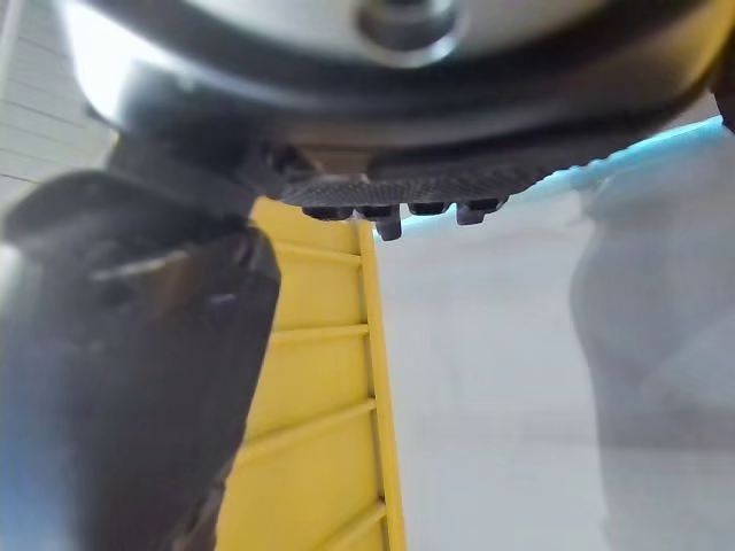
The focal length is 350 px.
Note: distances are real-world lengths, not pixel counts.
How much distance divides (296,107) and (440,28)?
0.072 feet

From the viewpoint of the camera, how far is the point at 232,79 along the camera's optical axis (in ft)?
0.162

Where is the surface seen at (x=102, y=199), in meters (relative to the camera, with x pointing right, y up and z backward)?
(-0.037, 0.011, -0.047)

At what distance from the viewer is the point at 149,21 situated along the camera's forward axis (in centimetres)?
4.6

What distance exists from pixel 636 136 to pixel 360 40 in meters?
0.047

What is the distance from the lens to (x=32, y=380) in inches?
1.63

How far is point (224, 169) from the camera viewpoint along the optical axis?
5.7 centimetres

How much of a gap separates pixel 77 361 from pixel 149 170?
0.029 m

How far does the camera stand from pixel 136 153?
0.171ft

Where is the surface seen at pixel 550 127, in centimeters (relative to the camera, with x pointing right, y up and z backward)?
(2.7, 2.4, -5.3)

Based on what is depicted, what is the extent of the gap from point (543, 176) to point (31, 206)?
0.243 ft

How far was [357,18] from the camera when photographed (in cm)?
4.4

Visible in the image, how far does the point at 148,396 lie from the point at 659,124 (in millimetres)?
88

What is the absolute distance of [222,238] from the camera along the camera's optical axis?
0.054 meters

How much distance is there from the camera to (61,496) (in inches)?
1.71

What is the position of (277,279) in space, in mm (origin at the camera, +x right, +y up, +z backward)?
(-20, 1, -69)

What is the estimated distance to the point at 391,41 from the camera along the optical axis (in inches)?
1.78
